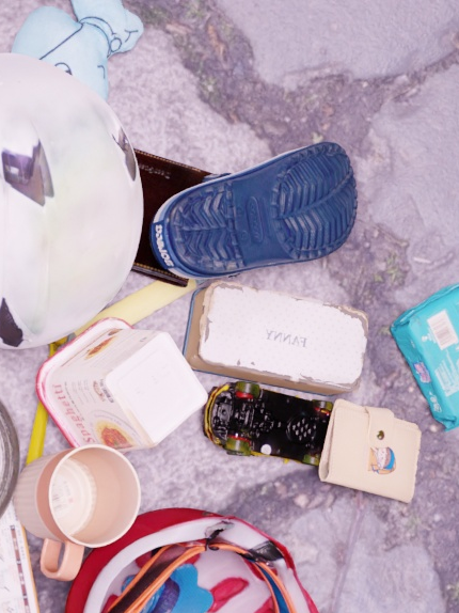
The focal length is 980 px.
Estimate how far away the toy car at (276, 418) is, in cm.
95.7
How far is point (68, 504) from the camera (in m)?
0.808
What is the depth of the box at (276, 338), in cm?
95.4
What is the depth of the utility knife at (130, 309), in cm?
95.1
